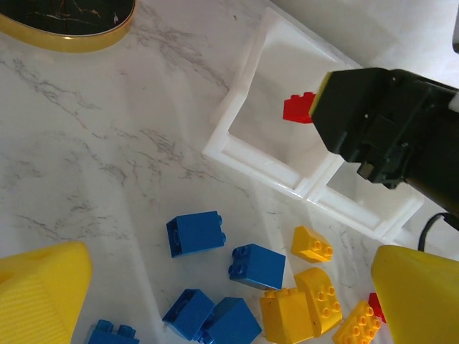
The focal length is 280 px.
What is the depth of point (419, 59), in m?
0.521
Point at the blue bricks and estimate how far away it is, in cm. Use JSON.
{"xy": [195, 233], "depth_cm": 23.5}
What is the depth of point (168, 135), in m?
0.291
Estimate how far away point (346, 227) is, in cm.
36.3
